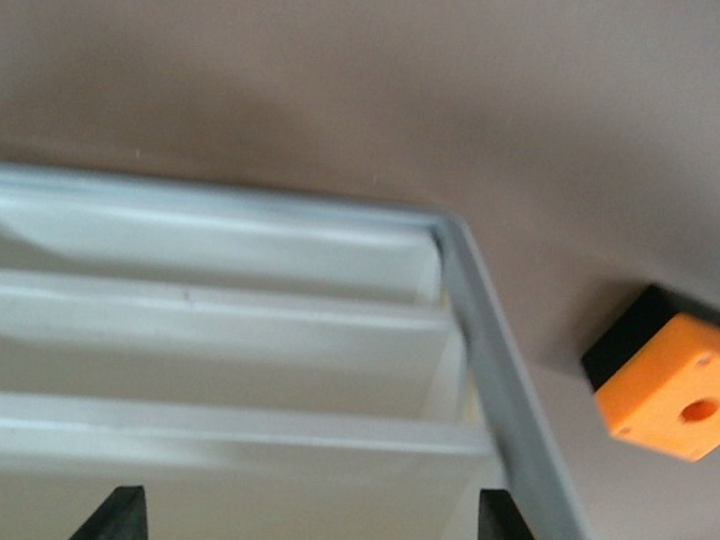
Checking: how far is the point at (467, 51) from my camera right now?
Approximately 10.8 in

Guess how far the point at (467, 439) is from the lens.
Approximately 8.1 in

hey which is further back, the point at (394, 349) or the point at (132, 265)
The point at (132, 265)

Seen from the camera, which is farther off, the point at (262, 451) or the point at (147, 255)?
The point at (147, 255)

